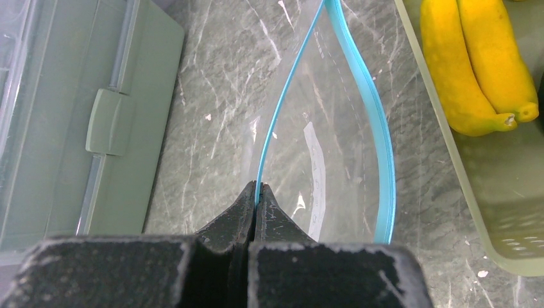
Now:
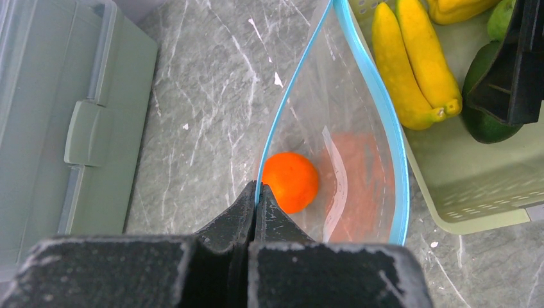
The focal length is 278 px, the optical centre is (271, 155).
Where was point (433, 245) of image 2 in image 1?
[481, 274]
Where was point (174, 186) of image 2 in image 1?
[194, 178]
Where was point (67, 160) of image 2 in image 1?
[88, 148]
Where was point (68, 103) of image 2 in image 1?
[91, 91]
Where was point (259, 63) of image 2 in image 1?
[287, 50]
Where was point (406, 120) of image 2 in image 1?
[458, 124]
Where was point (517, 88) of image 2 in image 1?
out of view
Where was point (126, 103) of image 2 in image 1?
[149, 91]
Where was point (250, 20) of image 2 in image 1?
[280, 1]
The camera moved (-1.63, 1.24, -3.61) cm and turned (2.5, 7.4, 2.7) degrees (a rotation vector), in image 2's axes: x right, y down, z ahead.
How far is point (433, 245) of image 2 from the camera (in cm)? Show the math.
Match in image 1: (481, 274)
Lens distortion: small
With the camera's turn undone = (481, 274) rotated by (-2.5, -7.4, -2.7) degrees = (438, 269)
Shift in y = 269 - 245 = 24 px
Pixels from centre = 269 - 155 = 114 px
Depth = (focal length * move down - pixels from centre * move ahead) / shift = (278 * 1.24 - 114 * (-3.61)) / 24 = (344.72 - (-411.54)) / 24 = 756.26 / 24 = 31.5 cm
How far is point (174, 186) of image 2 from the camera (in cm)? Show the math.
Match in image 1: (194, 178)
Lens distortion: small
With the camera's turn undone = (194, 178) rotated by (-2.5, -7.4, -2.7) degrees = (155, 196)
Shift in x = 155 - 174 = -19 px
Pixels from centre = 155 - 271 = -116 px
Depth = (focal length * move right - pixels from centre * move ahead) / shift = (278 * (-1.63) - (-116) * (-3.61)) / (-19) = (-453.14 - 418.76) / (-19) = -871.9 / (-19) = 45.9 cm
